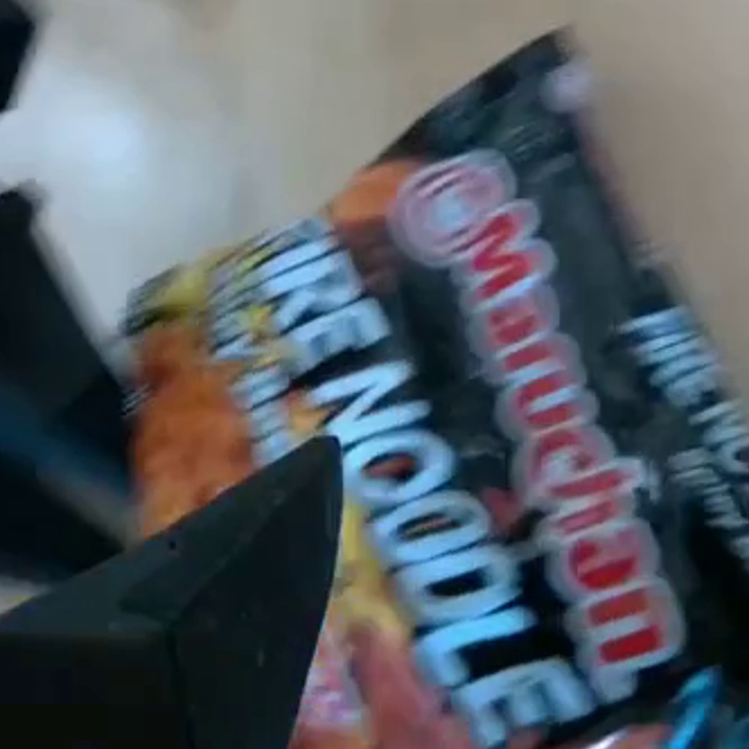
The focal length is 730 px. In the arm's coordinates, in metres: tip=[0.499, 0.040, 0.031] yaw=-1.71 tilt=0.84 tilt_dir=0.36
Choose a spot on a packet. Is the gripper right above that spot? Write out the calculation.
Packet: at (436, 328)
Where the gripper would land: (569, 489)
Offset right in the image ≈ -0.021 m
Offset up in the image ≈ 0.029 m
Image right, in the arm's axes = (cos(yaw), sin(yaw)) = (cos(-1.71), sin(-1.71)) = (-0.139, -0.990)
Image up, in the arm's axes = (-sin(yaw), cos(yaw)) = (0.990, -0.139)
Move = offset right · image right + offset up · image up = -0.021 · (-0.139, -0.990) + 0.029 · (0.990, -0.139) = (0.032, 0.017) m
Target = tip + move = (0.499, 0.040) + (0.032, 0.017) = (0.531, 0.057) m
Distance to move = √(0.032² + 0.017²) = 0.036 m
Lined up (within 0.02 m)? 0.036 ≥ 0.02, so no
